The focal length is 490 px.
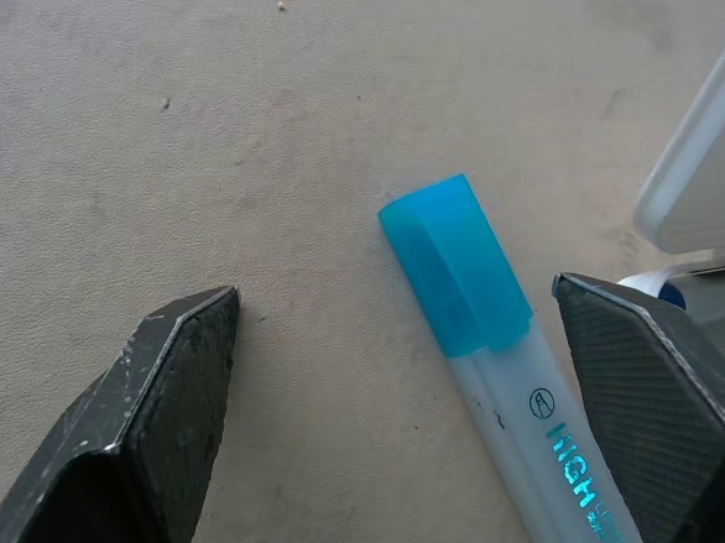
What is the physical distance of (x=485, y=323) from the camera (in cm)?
10.5

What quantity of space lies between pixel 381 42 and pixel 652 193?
2.98 inches

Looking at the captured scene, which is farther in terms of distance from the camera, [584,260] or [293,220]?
[584,260]

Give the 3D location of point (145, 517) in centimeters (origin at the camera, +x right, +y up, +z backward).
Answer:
(-2.7, -3.1, -6.0)

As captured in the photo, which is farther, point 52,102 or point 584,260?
point 584,260

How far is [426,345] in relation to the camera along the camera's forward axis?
11.2 centimetres

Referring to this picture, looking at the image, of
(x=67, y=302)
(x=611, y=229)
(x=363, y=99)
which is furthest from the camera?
(x=611, y=229)

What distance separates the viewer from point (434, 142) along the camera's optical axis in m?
0.128

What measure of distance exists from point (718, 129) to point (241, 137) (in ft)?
0.301

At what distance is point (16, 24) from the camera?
0.098 m

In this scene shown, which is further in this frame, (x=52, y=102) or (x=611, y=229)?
(x=611, y=229)

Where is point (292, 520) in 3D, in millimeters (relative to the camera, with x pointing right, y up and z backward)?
(-13, -48, -93)

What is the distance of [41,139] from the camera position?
0.095 m

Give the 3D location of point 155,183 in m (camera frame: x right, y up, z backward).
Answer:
(-0.043, 0.018, -0.101)

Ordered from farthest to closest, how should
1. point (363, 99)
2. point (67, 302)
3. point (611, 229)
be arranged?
point (611, 229) → point (363, 99) → point (67, 302)

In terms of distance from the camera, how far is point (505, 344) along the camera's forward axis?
106mm

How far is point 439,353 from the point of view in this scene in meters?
0.113

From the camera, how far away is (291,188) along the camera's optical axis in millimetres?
111

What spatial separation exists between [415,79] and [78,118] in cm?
8.1

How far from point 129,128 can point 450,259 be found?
0.073 m

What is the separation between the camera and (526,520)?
10.6 centimetres

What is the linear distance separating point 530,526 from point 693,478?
0.053 meters

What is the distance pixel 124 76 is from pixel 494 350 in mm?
99
